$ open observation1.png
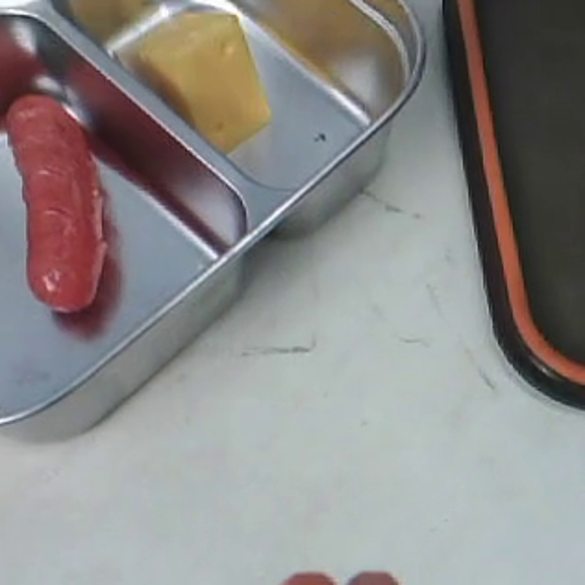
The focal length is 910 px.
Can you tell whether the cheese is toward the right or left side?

left

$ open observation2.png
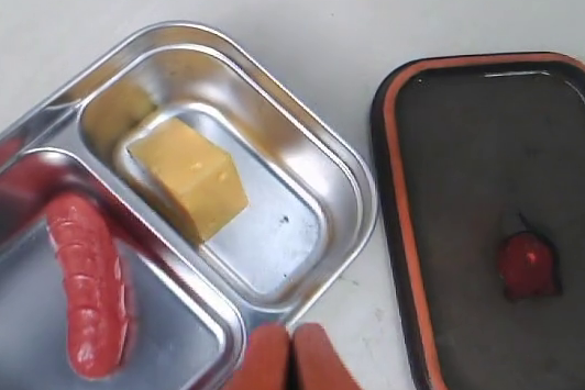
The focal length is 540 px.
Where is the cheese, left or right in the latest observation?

left

